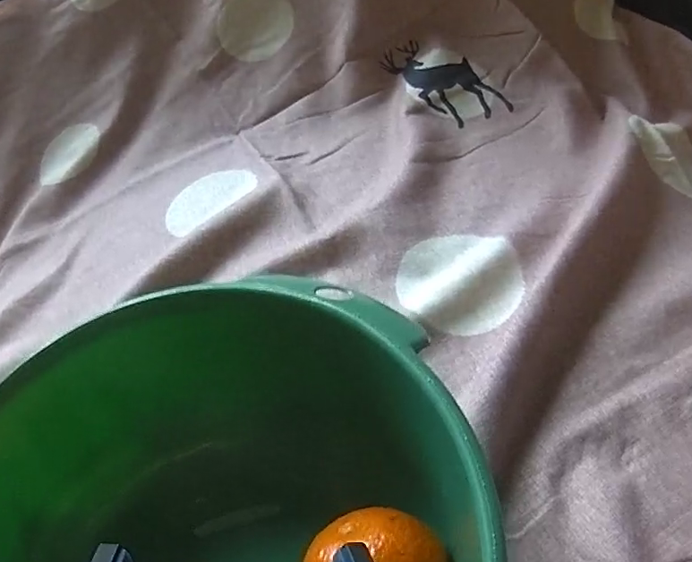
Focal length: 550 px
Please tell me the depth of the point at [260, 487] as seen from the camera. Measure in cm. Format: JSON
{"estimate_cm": 20.2}
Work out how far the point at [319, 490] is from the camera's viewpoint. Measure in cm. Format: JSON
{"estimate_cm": 19.4}
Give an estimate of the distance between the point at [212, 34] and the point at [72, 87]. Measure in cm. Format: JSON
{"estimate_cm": 14.0}
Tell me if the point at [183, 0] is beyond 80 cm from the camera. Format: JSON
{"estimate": false}
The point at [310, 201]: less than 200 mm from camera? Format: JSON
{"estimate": false}
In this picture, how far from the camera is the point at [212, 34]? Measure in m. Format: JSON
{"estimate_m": 0.441}
